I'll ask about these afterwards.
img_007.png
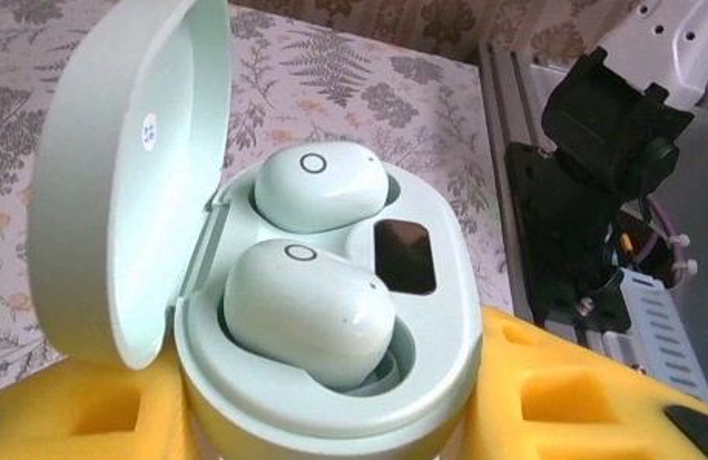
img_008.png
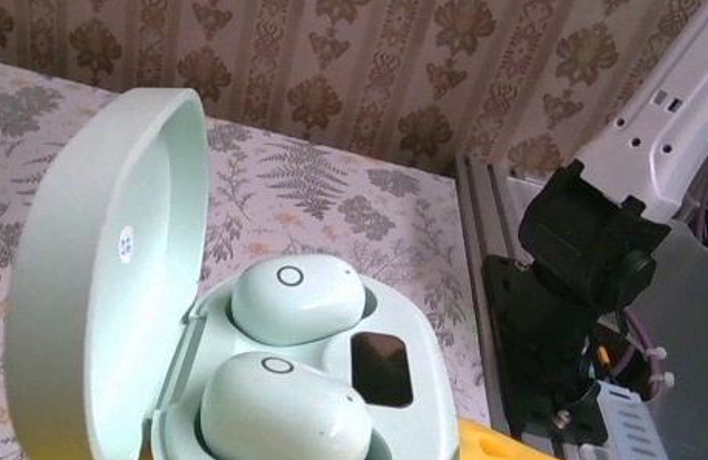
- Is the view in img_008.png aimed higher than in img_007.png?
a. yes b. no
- a
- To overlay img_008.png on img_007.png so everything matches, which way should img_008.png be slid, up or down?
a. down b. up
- b
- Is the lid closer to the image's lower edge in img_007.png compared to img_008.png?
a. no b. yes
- a
